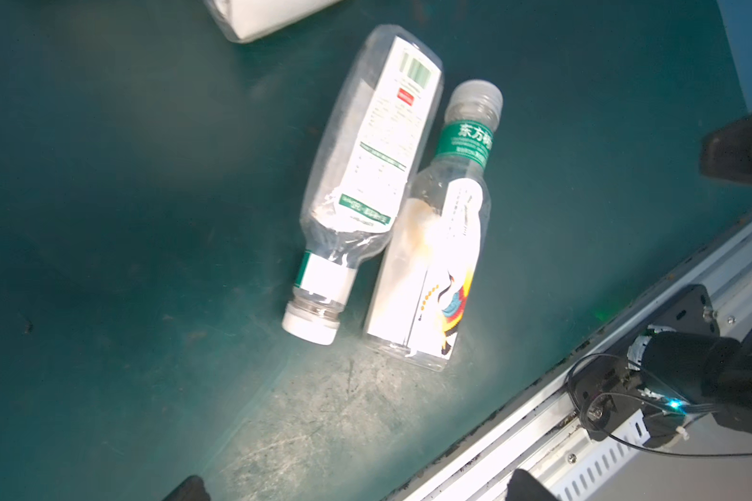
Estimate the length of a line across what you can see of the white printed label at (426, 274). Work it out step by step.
True size ≈ 11.3 cm
Edges: (407, 346), (453, 181)
Apparent size = √((453 − 407)² + (346 − 181)²) = 171 px
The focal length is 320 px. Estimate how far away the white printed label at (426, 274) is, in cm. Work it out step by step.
Distance from the camera = focal length × true size / apparent size = 320 × 11.3 / 171 = 21.1 cm
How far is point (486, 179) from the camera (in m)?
0.296
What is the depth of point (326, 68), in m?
0.255
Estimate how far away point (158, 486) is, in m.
0.242
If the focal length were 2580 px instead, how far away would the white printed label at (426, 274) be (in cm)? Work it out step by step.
Distance from the camera = focal length × true size / apparent size = 2580 × 11.3 / 171 = 170.5 cm
